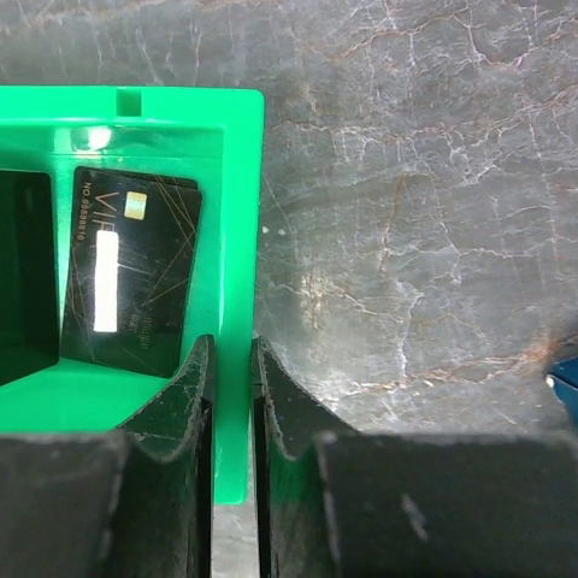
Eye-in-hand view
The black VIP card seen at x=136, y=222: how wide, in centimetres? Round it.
5 cm
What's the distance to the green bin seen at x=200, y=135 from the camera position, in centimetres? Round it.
14 cm
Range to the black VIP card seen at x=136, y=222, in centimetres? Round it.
20 cm
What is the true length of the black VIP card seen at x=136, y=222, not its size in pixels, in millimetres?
84 mm
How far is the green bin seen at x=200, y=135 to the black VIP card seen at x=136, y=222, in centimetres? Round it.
7 cm
